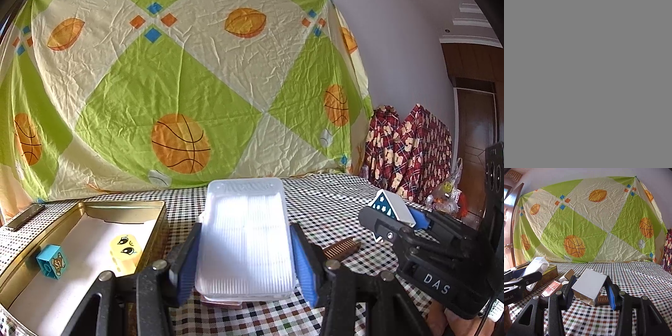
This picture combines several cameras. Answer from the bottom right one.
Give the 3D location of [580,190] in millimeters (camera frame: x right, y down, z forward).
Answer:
(-58, -477, 480)

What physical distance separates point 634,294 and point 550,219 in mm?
672

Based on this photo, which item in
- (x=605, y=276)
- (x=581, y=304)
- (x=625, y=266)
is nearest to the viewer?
(x=605, y=276)

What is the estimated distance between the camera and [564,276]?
27.9 centimetres

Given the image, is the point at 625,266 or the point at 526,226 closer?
the point at 625,266

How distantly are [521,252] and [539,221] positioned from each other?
39.7 centimetres

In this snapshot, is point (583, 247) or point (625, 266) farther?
point (583, 247)

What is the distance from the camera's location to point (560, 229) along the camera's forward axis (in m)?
0.533

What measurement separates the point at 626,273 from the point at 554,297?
0.378m

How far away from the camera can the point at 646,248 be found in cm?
46.6

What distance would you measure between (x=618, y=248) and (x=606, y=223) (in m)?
0.185

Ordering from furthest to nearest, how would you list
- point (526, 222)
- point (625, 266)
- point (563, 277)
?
point (526, 222) > point (625, 266) > point (563, 277)

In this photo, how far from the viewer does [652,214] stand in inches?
17.00

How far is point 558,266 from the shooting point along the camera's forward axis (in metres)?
0.526

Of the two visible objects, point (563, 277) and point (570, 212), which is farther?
point (570, 212)

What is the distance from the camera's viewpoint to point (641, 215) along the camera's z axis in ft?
1.473

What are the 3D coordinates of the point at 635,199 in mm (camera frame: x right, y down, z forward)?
(366, -416, 436)

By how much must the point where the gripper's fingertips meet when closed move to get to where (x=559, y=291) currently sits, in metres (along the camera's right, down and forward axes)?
(-0.037, -0.001, -0.050)

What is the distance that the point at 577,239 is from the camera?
531 millimetres

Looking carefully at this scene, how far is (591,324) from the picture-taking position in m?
0.111

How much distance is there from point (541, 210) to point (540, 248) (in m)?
0.335

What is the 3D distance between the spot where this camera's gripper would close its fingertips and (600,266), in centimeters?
36.5

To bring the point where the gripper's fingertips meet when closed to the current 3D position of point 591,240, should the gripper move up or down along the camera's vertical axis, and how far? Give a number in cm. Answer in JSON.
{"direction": "up", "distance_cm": 12.3}

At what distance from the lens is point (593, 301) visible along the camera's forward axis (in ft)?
0.250

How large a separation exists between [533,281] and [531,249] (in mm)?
652

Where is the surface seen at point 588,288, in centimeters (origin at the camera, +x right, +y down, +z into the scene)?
(0.0, 4.1, 8.4)

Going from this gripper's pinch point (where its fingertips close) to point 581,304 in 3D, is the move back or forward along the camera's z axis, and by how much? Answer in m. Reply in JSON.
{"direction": "forward", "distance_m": 0.052}
